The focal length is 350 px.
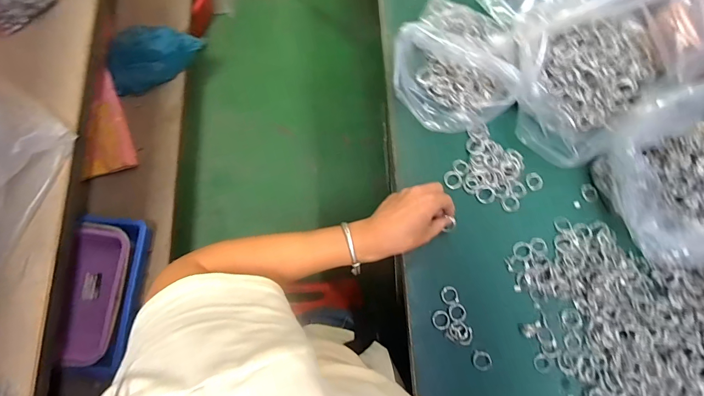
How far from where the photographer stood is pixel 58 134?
0.586 m

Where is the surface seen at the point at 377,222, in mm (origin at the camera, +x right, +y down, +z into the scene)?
(27, 27, 391)

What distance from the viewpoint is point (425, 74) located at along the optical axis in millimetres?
512

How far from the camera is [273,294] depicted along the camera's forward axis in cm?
30.3

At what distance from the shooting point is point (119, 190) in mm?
952

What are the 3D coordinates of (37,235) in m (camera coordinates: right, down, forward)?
(-0.532, 0.063, 0.567)

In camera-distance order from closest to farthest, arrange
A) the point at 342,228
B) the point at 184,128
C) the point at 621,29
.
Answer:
the point at 342,228
the point at 621,29
the point at 184,128

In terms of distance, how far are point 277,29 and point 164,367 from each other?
137.5cm

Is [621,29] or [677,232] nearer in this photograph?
[677,232]

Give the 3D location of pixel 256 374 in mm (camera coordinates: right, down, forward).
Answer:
(-49, 90, 177)

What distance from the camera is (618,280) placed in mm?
459

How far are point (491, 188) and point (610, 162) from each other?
14.4 centimetres

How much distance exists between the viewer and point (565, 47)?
48.4cm

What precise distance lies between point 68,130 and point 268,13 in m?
0.972

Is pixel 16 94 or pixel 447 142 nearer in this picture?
pixel 447 142

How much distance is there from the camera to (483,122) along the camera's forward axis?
49.3 centimetres

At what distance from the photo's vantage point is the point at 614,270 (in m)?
0.464

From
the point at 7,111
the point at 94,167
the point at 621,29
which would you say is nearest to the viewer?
the point at 621,29

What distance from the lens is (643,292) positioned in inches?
18.18

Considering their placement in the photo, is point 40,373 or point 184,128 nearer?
point 40,373

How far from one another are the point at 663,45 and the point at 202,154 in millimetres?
1192

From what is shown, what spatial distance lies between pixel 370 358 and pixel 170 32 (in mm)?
1057

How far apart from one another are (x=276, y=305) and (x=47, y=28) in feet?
2.500
